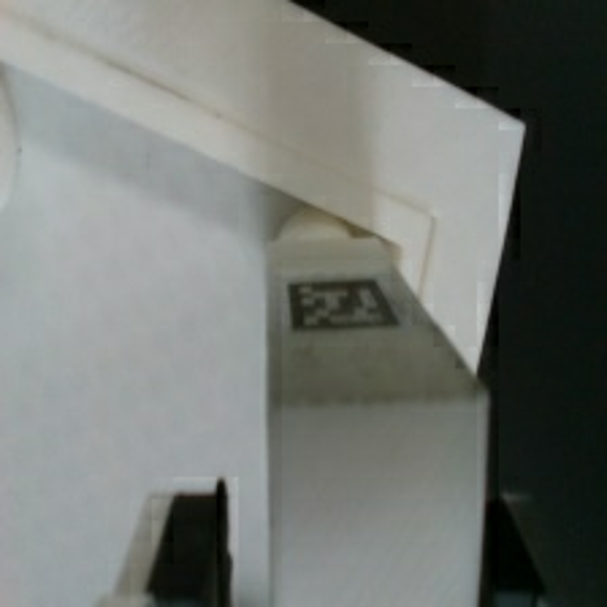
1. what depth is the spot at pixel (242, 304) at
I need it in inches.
5.9 inches
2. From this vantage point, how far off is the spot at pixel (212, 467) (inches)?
6.2 inches
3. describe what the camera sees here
A pale rectangular block with a printed fiducial tag sits between dark gripper fingers, near the corner of a white raised edge around a flat light surface, with a black area on the right.
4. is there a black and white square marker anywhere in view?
Yes, there's one in view.
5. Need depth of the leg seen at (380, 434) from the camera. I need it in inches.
2.4 inches
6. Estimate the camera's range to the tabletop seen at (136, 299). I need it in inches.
5.8 inches
